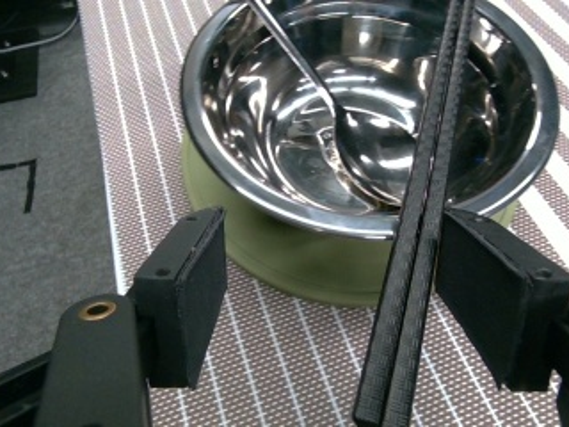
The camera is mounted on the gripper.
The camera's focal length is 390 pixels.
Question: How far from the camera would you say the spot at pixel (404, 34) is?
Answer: The depth is 17.9 centimetres.

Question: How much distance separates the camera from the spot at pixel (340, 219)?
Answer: I'd estimate 11.2 centimetres.

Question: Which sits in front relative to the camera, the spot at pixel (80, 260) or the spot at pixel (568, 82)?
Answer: The spot at pixel (568, 82) is closer to the camera.

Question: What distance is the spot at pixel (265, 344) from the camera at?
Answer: 14.5 centimetres from the camera.

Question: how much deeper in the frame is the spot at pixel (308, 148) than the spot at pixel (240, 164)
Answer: The spot at pixel (308, 148) is farther by 5.9 centimetres.

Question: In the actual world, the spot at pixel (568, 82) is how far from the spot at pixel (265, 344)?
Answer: Roughly 21.0 centimetres in a straight line.

